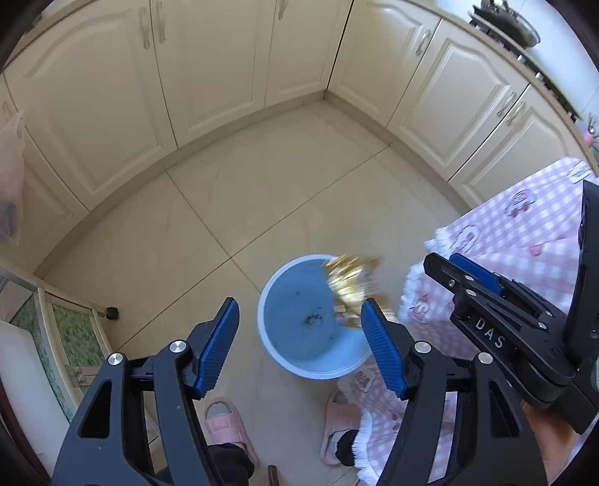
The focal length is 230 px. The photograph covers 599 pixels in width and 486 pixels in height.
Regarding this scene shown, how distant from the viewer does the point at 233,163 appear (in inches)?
33.69

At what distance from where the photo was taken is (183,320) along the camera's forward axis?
0.605 metres

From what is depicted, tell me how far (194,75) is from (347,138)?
29.53 inches

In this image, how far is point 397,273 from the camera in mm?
780

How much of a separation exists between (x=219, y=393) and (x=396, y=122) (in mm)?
1302

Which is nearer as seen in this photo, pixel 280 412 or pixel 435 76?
pixel 280 412

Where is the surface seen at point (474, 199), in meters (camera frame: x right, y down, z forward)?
(0.830, -0.209, 0.853)

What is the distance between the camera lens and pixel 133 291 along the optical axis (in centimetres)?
60.5

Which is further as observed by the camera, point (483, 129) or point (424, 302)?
point (483, 129)

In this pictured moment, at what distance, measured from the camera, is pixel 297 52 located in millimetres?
739

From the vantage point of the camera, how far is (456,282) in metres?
0.124

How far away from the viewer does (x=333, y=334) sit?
0.630m

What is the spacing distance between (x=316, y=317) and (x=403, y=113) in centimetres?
96.1

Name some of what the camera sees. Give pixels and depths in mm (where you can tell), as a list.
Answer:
- round light-blue bin (299, 318): 638 mm
- gold snack wrapper (350, 286)

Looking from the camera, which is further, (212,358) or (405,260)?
(405,260)

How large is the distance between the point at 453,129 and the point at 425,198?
0.363 meters

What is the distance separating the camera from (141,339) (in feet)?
1.813

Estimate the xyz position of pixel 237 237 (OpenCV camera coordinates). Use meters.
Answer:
(-0.200, -0.020, 0.740)
